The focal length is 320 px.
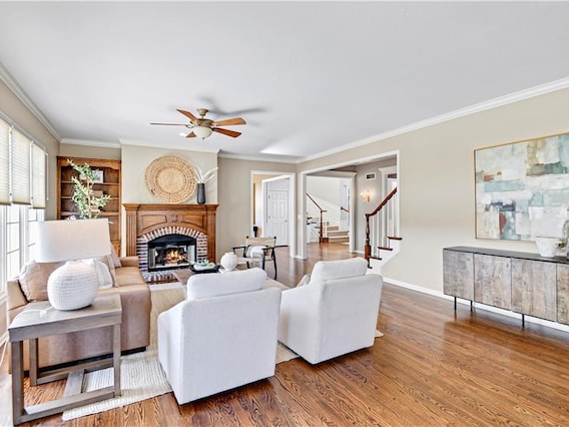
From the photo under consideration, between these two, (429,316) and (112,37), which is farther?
(429,316)

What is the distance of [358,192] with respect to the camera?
30.7 ft

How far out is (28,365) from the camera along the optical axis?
2439 mm

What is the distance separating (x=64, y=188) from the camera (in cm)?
615

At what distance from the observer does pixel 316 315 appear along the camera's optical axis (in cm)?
252

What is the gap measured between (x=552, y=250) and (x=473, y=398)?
79.3 inches

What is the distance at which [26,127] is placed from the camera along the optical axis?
406 cm

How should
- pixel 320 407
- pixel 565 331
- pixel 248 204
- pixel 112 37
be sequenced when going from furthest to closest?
pixel 248 204
pixel 565 331
pixel 112 37
pixel 320 407

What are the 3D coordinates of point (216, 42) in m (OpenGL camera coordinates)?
(-0.54, 1.36, -2.57)

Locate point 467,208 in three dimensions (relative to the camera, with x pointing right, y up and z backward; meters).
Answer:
(2.48, 0.06, -4.26)

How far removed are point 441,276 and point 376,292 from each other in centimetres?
233

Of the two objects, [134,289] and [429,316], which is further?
[429,316]

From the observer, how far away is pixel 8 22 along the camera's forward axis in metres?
2.34

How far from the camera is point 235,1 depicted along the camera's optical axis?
2049 mm

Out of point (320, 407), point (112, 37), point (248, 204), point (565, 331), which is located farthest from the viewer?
point (248, 204)

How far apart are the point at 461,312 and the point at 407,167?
2319 mm

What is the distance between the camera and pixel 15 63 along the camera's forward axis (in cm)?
298

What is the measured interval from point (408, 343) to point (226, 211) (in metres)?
5.42

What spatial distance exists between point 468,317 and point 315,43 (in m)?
3.49

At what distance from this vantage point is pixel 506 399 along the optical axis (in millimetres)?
2127

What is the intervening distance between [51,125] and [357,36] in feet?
16.3

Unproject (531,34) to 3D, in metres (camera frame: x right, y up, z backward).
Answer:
(1.91, 1.38, -2.42)
